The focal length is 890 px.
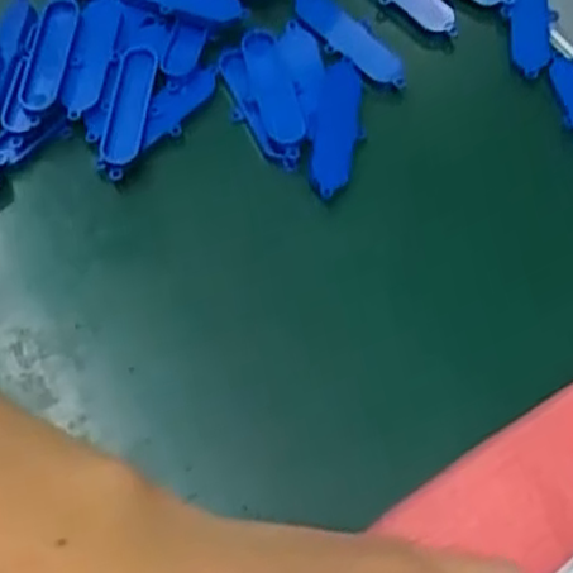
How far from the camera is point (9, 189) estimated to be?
0.319 metres

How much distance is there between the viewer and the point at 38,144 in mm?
322

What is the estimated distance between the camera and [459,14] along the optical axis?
356mm

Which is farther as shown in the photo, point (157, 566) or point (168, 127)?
point (168, 127)

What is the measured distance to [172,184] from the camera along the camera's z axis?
32.2 cm

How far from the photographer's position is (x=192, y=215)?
317 millimetres

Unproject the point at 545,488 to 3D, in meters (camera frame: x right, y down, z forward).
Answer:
(0.076, 0.059, 0.263)

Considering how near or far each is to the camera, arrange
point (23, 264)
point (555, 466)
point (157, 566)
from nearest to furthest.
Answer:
point (157, 566) < point (555, 466) < point (23, 264)

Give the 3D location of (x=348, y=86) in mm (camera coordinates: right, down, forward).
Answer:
(23, -74, 332)

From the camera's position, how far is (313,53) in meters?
0.340

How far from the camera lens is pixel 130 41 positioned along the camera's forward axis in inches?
13.26

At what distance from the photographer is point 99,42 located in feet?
1.099

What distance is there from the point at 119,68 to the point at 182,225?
0.066 metres

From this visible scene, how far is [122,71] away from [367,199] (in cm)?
10.3

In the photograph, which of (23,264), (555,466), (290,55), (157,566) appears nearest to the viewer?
(157,566)

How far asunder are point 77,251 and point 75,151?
3.9 centimetres

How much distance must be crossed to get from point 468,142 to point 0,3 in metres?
0.185

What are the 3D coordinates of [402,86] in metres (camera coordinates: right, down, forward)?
(0.043, -0.074, 0.337)

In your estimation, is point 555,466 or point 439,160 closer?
point 555,466

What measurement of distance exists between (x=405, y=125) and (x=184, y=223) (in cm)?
8.9

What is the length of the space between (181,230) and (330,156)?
2.32 inches

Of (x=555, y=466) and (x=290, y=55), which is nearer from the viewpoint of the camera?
(x=555, y=466)

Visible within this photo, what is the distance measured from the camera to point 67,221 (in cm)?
31.5
